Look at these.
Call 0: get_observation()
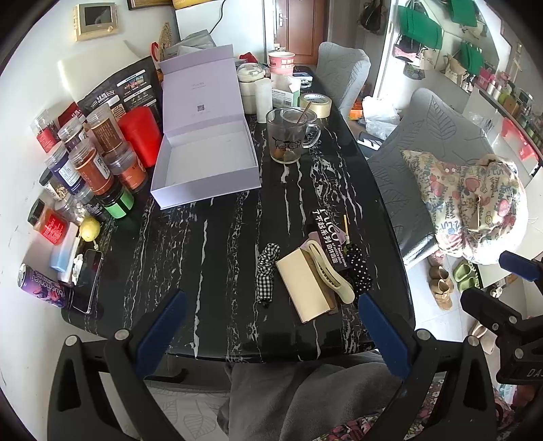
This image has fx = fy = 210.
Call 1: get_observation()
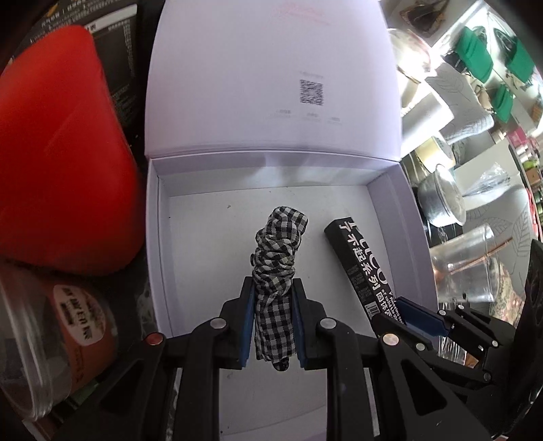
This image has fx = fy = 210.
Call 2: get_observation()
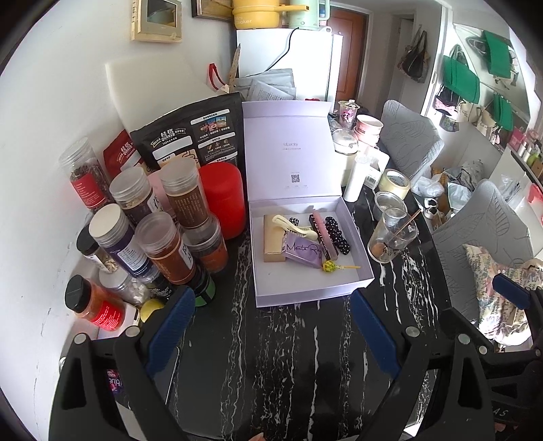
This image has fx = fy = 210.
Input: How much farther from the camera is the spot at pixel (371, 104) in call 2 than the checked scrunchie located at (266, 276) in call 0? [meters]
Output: 2.379 m.
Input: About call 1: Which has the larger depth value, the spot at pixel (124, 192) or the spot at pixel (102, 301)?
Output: The spot at pixel (102, 301).
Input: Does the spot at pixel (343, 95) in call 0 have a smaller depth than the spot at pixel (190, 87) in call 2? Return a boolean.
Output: False
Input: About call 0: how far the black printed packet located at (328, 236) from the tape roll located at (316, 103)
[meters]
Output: 0.439 m.
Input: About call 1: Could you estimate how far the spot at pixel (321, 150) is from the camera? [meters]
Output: 0.143 m.
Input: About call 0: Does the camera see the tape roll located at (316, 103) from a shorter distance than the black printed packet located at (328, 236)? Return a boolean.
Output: False
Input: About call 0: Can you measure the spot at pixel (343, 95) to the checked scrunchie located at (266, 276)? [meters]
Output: 0.679 m.
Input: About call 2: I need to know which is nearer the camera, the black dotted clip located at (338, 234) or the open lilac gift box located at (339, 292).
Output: The open lilac gift box.
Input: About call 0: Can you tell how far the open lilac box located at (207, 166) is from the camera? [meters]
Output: 0.460 m.
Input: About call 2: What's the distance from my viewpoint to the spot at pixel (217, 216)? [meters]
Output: 0.396 m.
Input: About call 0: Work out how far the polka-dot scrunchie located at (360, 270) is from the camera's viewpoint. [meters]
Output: 0.290 m.
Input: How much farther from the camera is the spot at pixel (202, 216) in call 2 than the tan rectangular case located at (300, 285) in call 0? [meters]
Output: 0.045 m.
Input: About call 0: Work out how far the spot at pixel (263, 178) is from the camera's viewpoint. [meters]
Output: 0.439 m.
